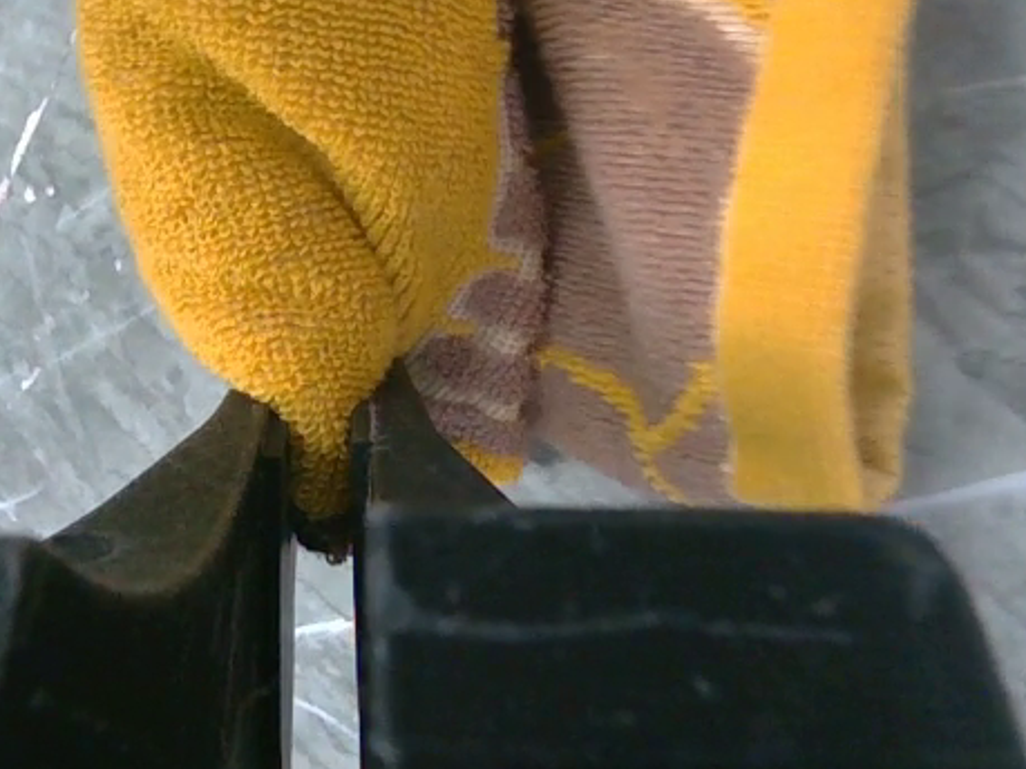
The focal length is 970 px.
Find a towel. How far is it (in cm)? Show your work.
Position in the image: (378, 197)
Edges: (95, 117), (904, 117)
Size in pixels = 904 - 95 = 809 px
Actual size ≈ 9.1 cm
Distance = focal length × actual size / size in pixels = 970 × 9.1 / 809 = 10.9 cm
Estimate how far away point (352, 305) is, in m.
0.11
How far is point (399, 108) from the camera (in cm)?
11.2
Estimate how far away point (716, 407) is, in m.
0.12
